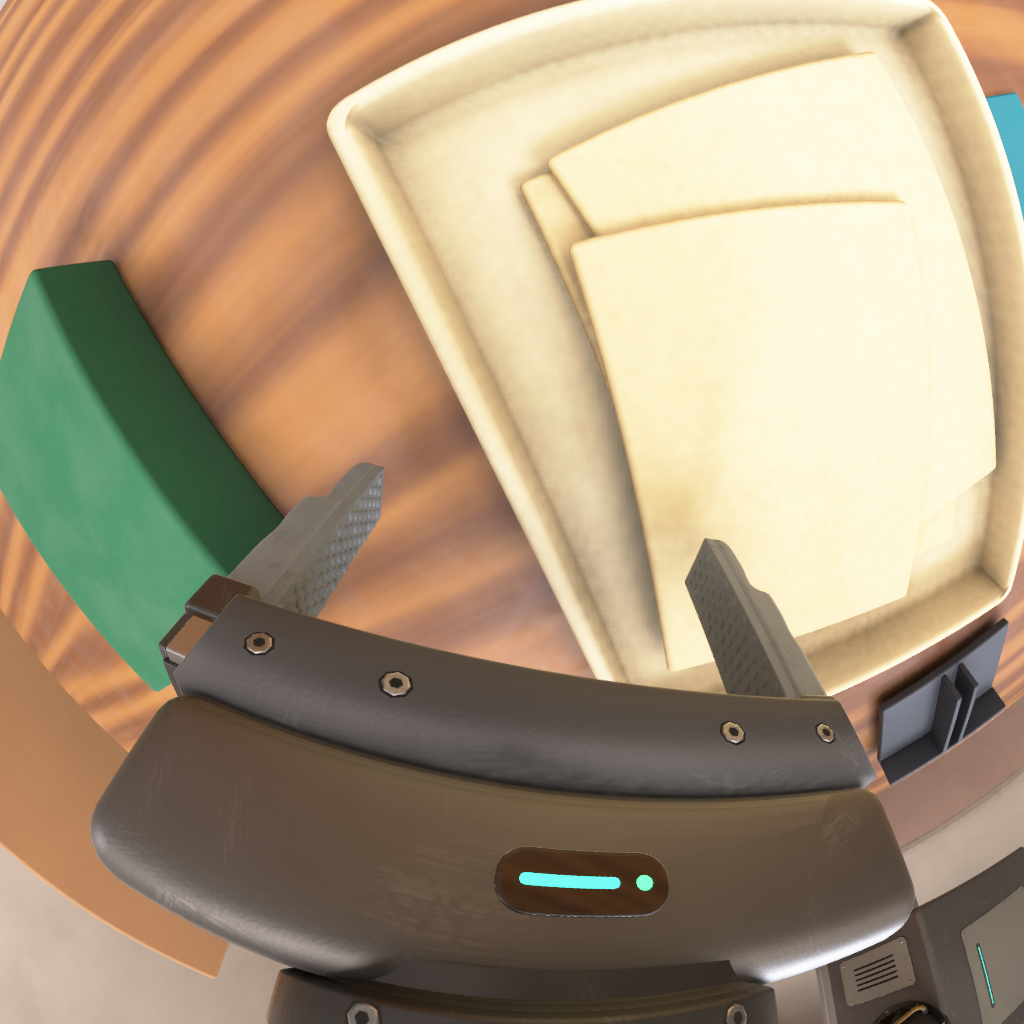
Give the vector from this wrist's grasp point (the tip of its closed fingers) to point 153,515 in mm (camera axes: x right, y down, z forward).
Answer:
(-155, -4, -8)

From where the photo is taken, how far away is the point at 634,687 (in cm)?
6.5

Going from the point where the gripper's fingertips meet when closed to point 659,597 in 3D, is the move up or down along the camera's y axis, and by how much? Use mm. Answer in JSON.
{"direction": "down", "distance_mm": 30}

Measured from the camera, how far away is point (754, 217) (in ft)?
0.370

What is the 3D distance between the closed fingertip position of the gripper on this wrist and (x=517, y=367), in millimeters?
61

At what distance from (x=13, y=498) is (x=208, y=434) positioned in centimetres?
15.7

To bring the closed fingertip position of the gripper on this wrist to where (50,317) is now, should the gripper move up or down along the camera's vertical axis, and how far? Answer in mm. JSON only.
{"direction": "up", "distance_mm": 86}

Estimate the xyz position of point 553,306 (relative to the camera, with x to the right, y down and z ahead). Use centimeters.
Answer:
(1.5, -7.4, 15.2)

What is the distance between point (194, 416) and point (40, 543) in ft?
0.473

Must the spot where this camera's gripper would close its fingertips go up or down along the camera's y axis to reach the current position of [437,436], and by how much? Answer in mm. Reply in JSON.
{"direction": "up", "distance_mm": 36}

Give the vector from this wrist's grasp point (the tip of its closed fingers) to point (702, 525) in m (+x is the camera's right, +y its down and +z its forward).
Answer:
(0.062, 0.000, 0.013)

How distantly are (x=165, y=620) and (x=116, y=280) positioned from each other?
171 mm

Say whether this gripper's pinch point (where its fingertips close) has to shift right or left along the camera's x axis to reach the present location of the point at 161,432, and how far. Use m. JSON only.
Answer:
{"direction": "left", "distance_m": 0.158}

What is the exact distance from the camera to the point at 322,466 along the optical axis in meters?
0.190

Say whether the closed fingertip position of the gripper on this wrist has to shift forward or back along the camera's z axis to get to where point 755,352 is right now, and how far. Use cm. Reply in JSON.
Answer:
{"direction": "back", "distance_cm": 1.8}

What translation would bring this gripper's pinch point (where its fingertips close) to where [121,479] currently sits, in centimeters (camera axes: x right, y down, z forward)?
(-17.0, -1.9, -1.4)

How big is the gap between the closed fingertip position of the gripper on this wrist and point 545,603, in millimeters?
73

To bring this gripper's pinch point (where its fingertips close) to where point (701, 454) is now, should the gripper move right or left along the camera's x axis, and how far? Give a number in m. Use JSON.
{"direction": "right", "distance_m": 0.057}

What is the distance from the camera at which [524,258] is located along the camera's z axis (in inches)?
5.70

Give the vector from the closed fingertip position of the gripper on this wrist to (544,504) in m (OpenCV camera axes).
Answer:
(0.001, -0.008, 0.017)
